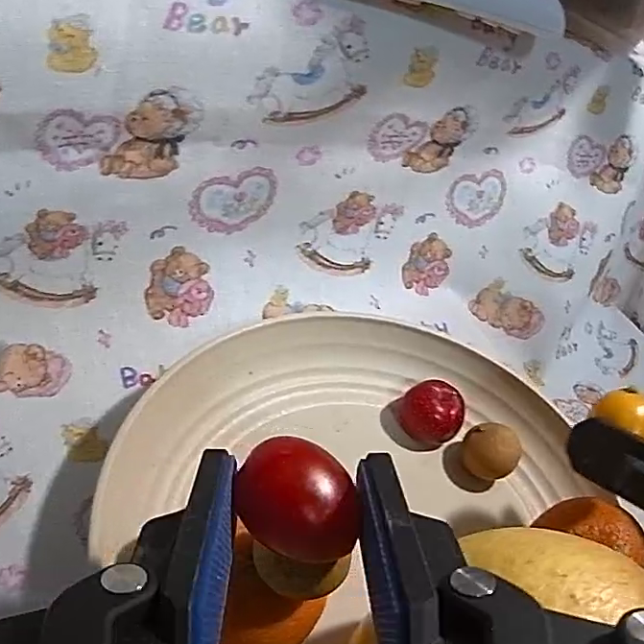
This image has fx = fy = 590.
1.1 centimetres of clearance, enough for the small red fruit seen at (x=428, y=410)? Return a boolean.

False

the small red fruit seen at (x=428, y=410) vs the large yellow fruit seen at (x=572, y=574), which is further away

The small red fruit

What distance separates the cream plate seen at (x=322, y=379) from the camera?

About 23.3 centimetres

